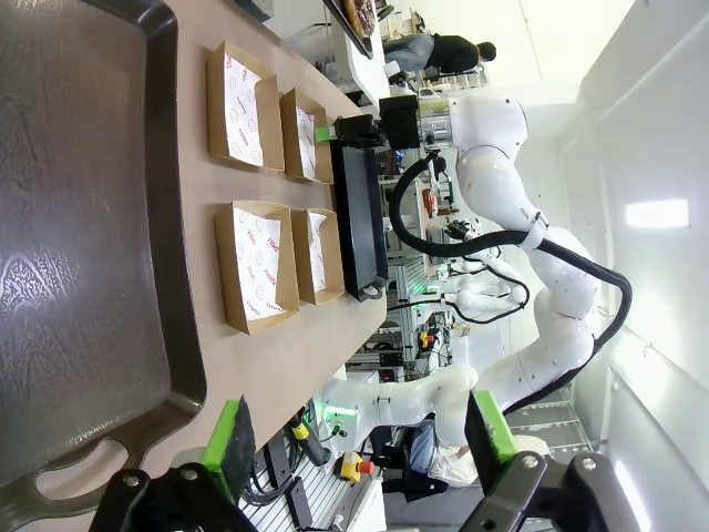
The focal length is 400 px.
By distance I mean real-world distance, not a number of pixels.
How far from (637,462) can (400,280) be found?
2913 mm

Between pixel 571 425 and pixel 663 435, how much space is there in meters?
2.386

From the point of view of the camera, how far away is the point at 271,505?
2.324 feet

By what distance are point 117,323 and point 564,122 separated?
5.188 m

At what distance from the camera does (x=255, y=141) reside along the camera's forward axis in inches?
19.71

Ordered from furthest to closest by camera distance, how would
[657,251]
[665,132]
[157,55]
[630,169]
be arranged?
1. [630,169]
2. [657,251]
3. [665,132]
4. [157,55]

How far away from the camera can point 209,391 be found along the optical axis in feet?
1.239

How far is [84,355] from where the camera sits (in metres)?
0.239

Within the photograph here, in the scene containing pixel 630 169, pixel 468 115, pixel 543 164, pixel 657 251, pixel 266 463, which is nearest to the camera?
pixel 468 115

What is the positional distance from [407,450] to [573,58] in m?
4.518

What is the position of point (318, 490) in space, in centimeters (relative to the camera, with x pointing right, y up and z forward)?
(-9.0, -55.5, 91.2)

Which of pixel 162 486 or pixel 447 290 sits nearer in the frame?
pixel 162 486

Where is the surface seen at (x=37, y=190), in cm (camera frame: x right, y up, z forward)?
(-21.5, 5.5, 20.7)

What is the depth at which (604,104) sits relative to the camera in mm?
3295

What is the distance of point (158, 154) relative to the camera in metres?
0.315

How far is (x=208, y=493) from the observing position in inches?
3.34

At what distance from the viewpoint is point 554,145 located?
441.1cm

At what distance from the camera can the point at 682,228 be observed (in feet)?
7.353

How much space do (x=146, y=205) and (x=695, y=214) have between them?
311.2 centimetres

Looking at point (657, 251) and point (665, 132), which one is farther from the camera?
point (657, 251)

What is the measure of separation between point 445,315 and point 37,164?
112.03 inches

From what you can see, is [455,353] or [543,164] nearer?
[455,353]

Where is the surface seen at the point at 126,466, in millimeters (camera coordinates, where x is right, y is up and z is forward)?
(-170, -145, 241)
